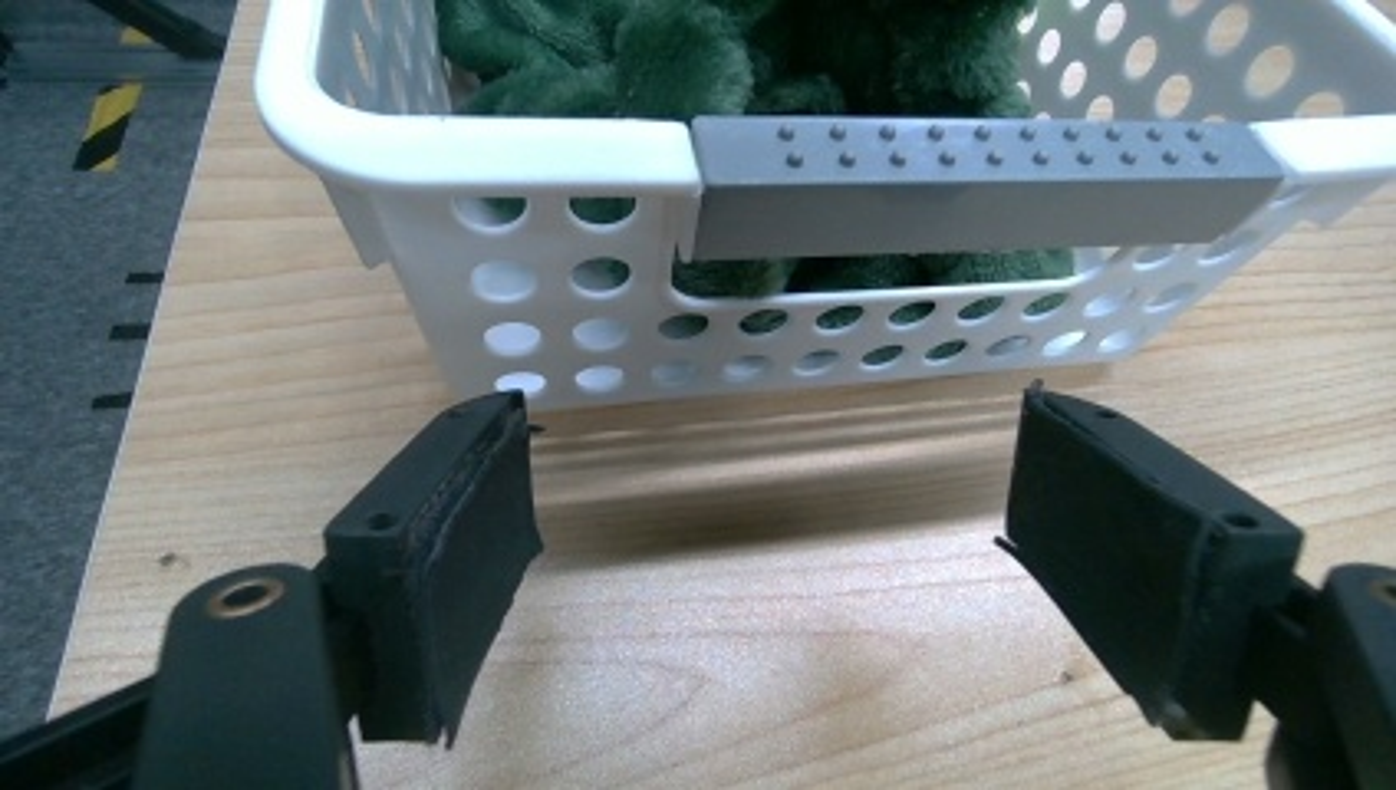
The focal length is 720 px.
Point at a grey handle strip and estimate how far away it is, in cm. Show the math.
Position in the image: (986, 185)
Opposite edges: (987, 123), (987, 248)
Size in the image = 248 - 123 = 125 px
Physical size ≈ 1.6 cm
Distance = focal length · physical size / size in the image = 720 · 1.6 / 125 = 9.2 cm
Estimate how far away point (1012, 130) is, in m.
0.089
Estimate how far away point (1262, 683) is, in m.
0.066
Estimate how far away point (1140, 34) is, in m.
0.160
